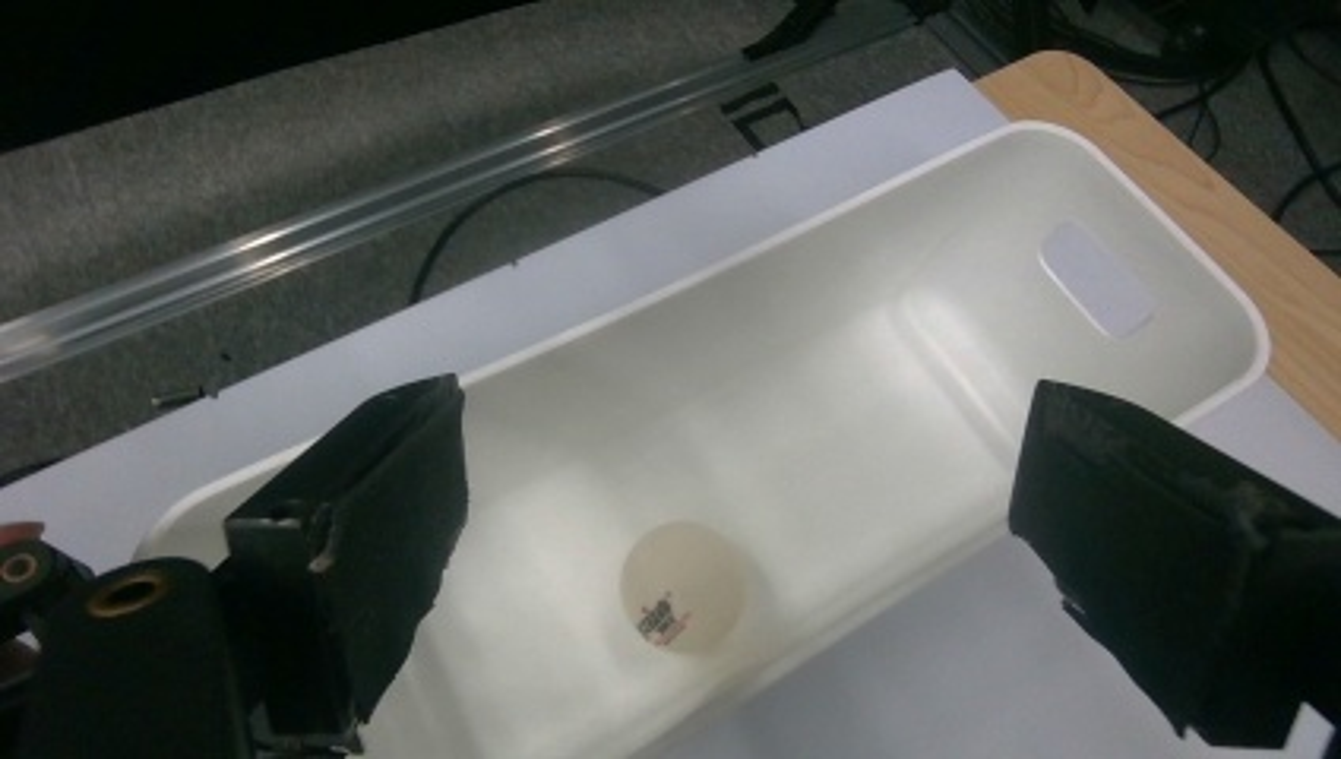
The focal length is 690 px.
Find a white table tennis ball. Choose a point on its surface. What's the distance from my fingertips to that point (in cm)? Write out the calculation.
Where the fingertips would meet: at (723, 418), depth ~ 11.2 cm
White table tennis ball: at (681, 580), depth ~ 24.2 cm
Ahead = object depth - fingertip depth = 24.2 - 11.2 = 13.0 cm
Right of the fingertips ~ -0.4 cm
Down from the fingertips ~ 6.5 cm
Distance = sqrt(ahead**2 + right**2 + down**2) = sqrt(13.0**2 + (-0.4)**2 + 6.5**2) = 14.5 cm
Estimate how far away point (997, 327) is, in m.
0.267
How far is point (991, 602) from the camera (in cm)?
24.4
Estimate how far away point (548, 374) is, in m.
0.184
